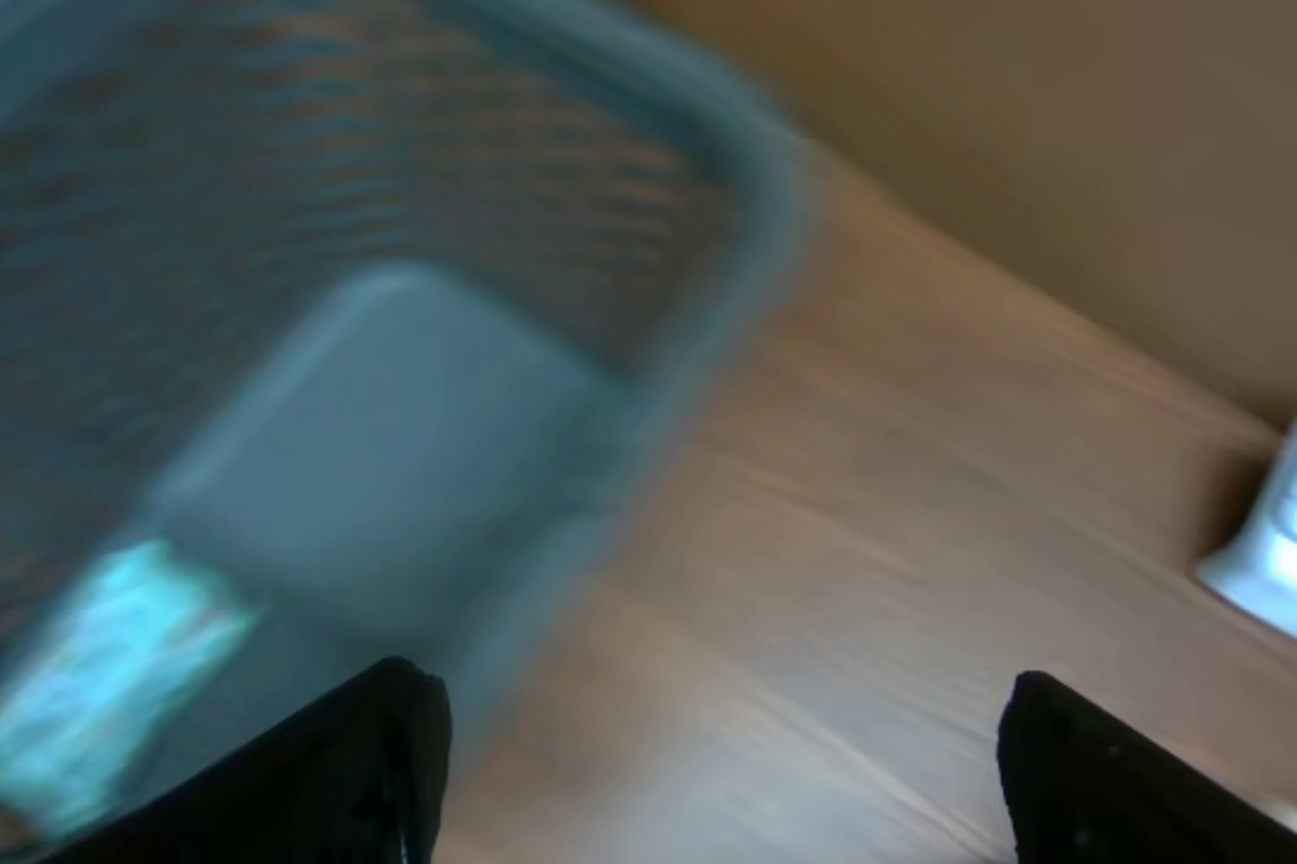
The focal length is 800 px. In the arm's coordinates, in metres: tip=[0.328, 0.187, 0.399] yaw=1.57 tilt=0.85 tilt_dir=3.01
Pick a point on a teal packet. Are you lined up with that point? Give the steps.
Teal packet: at (152, 622)
Going straight down, the gripper lands at: (614, 736)
Gap right in the image ≈ -0.248 m
Gap up in the image ≈ 0.053 m
Image right, in the arm's axes = (cos(yaw), sin(yaw)) = (cos(1.57), sin(1.57)) = (0.001, 1.000)
Image up, in the arm's axes = (-sin(yaw), cos(yaw)) = (-1.000, 0.001)
Move = gap right * image right + gap up * image up = -0.248 * (0.001, 1.000) + 0.053 * (-1.000, 0.001) = (-0.053, -0.248) m
Target = tip + move = (0.328, 0.187) + (-0.053, -0.248) = (0.275, -0.061) m
Distance to move = sqrt((-0.053)^2 + (-0.248)^2) = 0.254 m
Lined up (within 0.02 m)? 0.254 >= 0.02, so no
